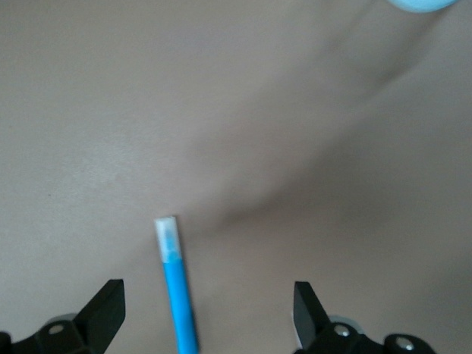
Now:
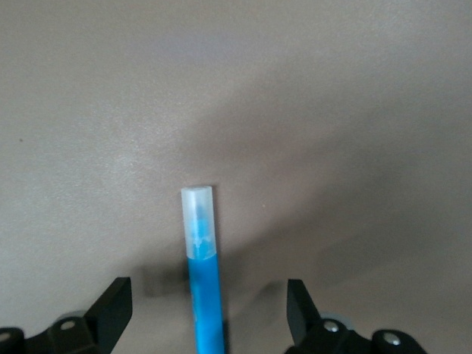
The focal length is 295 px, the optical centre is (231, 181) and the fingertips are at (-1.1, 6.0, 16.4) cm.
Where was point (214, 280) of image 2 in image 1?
[181, 278]
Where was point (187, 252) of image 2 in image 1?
[162, 259]
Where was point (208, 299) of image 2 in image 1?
[178, 291]
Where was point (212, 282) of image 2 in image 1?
[180, 279]
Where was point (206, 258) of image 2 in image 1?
[175, 262]
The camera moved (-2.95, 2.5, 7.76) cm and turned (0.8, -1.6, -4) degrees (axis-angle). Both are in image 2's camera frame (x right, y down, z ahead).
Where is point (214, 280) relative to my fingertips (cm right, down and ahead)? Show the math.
In image 1: (181, 278)
Lens distortion: small
Corrected for the turn = (181, 278) rotated by (-0.8, 1.6, 4) degrees = (182, 279)
Parallax in x = 182 - 214 = -32 px
Pixels from centre = 182 - 231 = -49 px
Depth = (focal length * move right - pixels from centre * move ahead) / parallax = (295 * (-2.95) - (-49) * 7.76) / (-32) = (-870.25 - (-380.24)) / (-32) = -490.01 / (-32) = 15.3 cm
Right of the camera = (x - centre x) * depth / focal length = (214 - 231) * 15.3 / 295 = -0.9 cm
Down from the camera = (y - centre y) * depth / focal length = (280 - 181) * 15.3 / 295 = 5.1 cm
From the fingertips = (right, down, depth) - fingertips = (-0.9, 5.1, 15.3) - (-1.1, 6.0, 16.4) = (0.2, -0.9, -1.1) cm
Between the fingers? yes
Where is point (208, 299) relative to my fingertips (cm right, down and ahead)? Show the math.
In image 1: (178, 291)
Lens distortion: small
Corrected for the turn = (178, 291) rotated by (-0.8, 1.6, 4) degrees = (179, 291)
Parallax in x = 179 - 208 = -29 px
Pixels from centre = 179 - 231 = -52 px
Depth = (focal length * move right - pixels from centre * move ahead) / parallax = (295 * (-2.95) - (-52) * 7.76) / (-29) = (-870.25 - (-403.52)) / (-29) = -466.73 / (-29) = 16.1 cm
Right of the camera = (x - centre x) * depth / focal length = (208 - 231) * 16.1 / 295 = -1.3 cm
Down from the camera = (y - centre y) * depth / focal length = (299 - 181) * 16.1 / 295 = 6.4 cm
From the fingertips = (right, down, depth) - fingertips = (-1.3, 6.4, 16.1) - (-1.1, 6.0, 16.4) = (-0.2, 0.4, -0.3) cm
Between the fingers? yes
